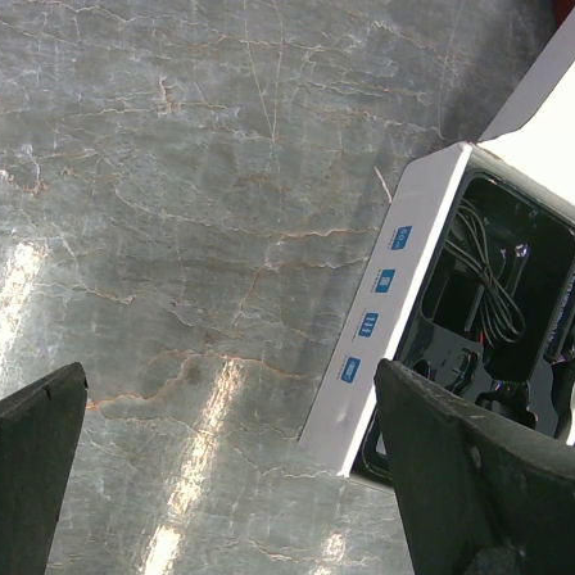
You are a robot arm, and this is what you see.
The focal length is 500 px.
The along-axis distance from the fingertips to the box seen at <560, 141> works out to 168 millimeters.
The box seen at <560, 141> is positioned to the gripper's right.
